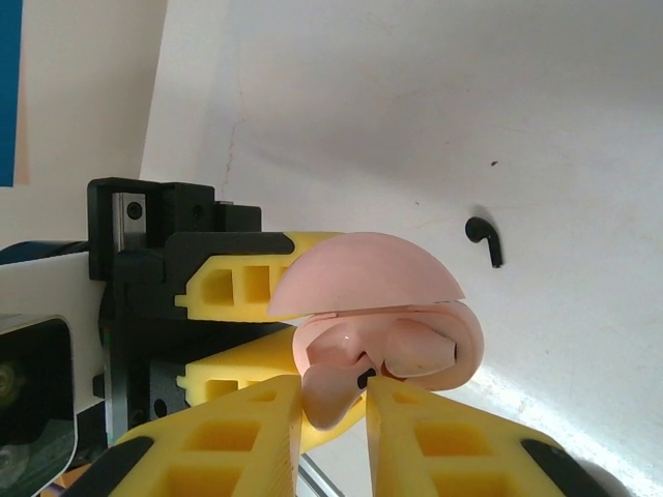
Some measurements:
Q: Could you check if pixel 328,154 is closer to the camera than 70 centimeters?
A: yep
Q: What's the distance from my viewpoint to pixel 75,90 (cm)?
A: ~52.1 centimeters
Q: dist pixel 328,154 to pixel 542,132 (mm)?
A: ~156 millimeters
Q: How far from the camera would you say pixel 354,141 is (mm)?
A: ~305 millimeters
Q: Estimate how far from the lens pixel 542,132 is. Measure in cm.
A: ~21.9 centimeters
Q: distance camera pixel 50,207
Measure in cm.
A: ~55.6 centimeters
